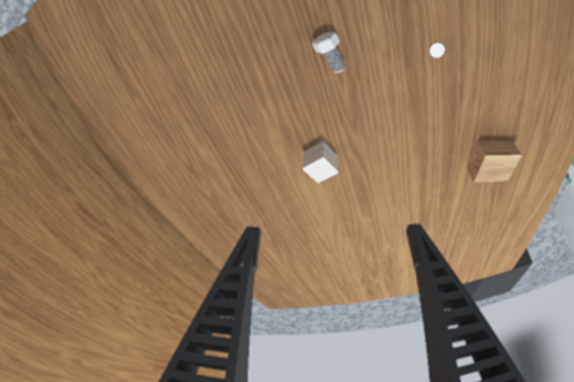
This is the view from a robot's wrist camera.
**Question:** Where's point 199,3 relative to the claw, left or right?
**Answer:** left

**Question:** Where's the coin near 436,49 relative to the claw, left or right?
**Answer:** right

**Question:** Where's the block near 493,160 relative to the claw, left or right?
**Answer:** right

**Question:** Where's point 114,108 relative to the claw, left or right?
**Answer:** left

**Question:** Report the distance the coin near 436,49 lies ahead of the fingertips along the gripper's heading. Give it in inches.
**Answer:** 9.6 in

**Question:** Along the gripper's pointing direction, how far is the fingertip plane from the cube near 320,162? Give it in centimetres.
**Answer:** 21.4 cm

